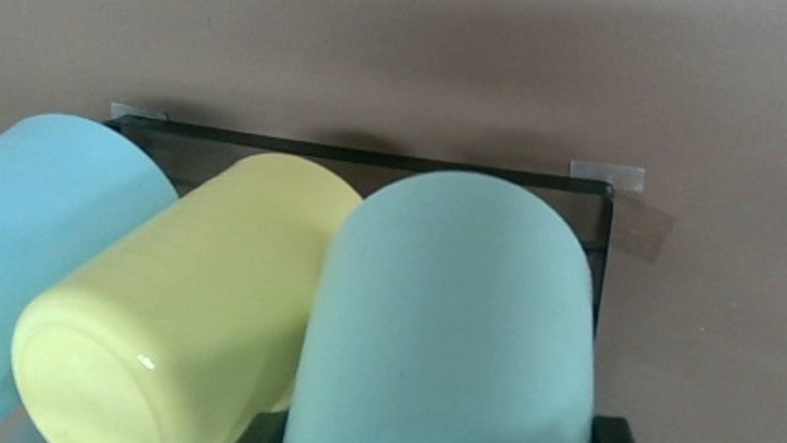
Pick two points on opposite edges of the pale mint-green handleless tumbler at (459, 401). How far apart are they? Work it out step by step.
Actual size ≈ 5.7 cm
Opposite edges: (293, 401), (591, 401)
Size in the image = 591 - 293 = 298 px
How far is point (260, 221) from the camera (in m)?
0.193
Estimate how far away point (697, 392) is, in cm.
32.2
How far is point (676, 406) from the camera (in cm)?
32.6
